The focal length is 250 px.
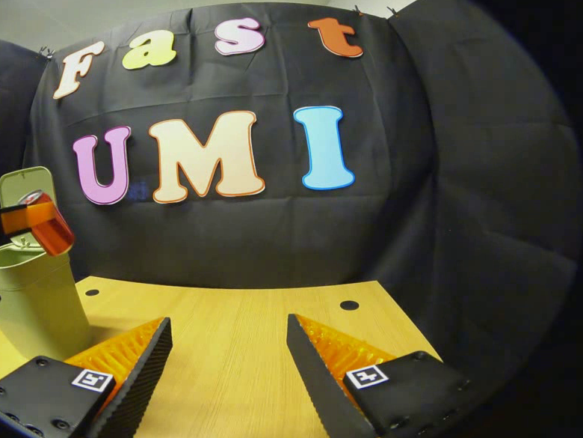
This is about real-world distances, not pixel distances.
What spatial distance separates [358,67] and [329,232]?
75.0 cm

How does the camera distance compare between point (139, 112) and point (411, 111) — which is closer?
point (139, 112)

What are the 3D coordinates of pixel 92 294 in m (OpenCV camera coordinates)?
(-0.665, 0.317, 0.573)

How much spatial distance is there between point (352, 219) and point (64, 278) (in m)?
0.856

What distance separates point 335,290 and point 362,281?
13.3cm

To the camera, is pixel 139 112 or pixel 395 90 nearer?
pixel 139 112

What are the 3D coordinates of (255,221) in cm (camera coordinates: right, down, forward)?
(-11.6, 1.1, 77.9)

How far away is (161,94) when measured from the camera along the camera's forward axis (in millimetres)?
677

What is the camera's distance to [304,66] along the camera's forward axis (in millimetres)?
737

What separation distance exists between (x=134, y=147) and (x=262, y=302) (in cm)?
75.9

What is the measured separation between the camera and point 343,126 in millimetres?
773

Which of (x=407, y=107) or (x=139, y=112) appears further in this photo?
(x=407, y=107)

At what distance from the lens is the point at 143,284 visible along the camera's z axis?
2.370ft

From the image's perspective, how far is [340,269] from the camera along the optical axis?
83.6 centimetres

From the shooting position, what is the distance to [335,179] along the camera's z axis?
0.788m

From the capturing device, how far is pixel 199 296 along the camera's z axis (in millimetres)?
702

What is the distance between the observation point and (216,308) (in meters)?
0.649

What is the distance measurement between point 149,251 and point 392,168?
0.948 m

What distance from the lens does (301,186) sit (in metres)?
0.780

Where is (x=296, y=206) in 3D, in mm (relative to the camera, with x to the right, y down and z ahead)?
(17, -47, 786)

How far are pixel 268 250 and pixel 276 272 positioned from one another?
0.096 meters
